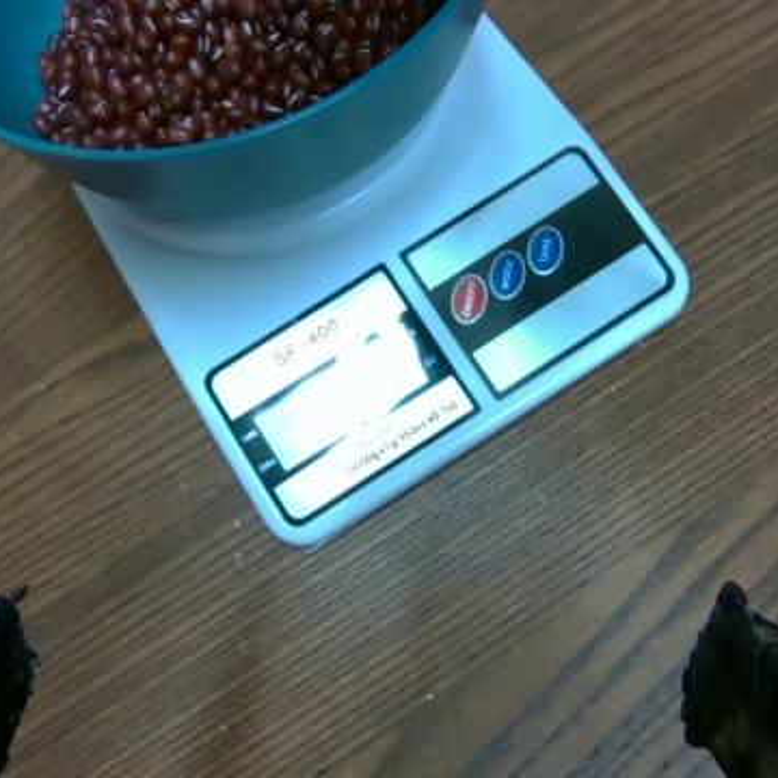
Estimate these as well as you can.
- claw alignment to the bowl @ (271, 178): left 24 mm, up 44 mm
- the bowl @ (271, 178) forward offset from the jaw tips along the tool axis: 104 mm
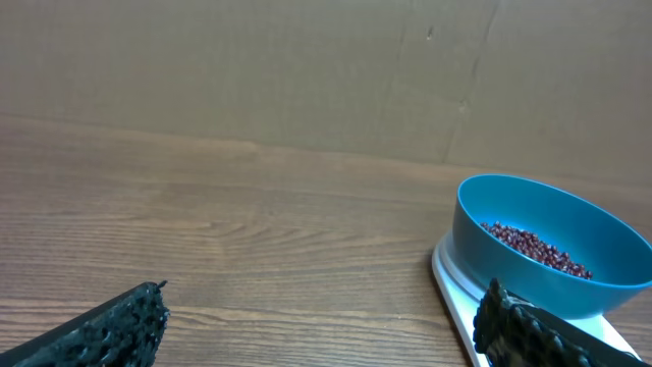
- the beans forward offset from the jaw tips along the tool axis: 199 mm
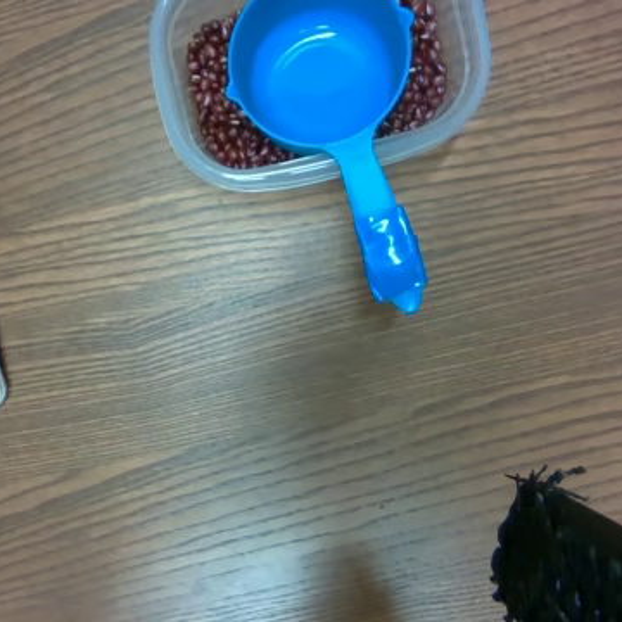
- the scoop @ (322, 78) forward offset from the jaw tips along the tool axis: 261 mm
